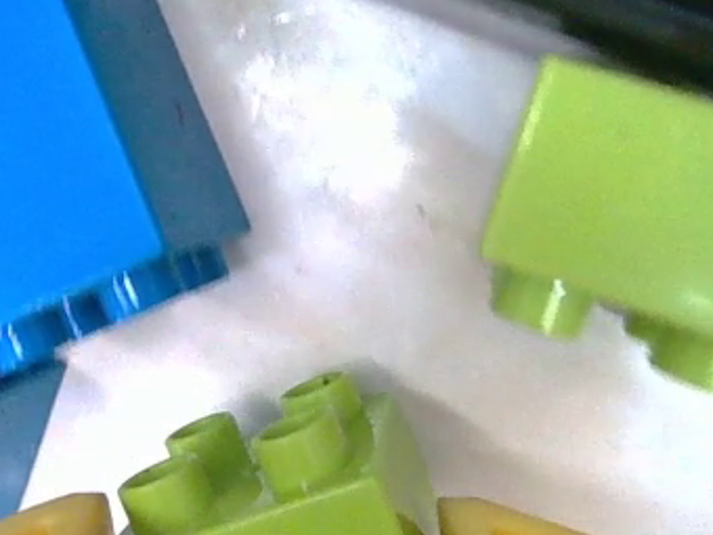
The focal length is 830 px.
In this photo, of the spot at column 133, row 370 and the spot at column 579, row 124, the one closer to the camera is the spot at column 579, row 124.
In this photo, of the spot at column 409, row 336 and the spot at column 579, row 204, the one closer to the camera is the spot at column 579, row 204.
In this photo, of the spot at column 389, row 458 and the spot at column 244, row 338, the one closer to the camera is the spot at column 389, row 458.
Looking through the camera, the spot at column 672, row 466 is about 0.108 metres away.
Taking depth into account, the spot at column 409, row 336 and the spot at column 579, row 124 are 0.044 metres apart.
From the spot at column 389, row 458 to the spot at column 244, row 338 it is 0.034 metres.
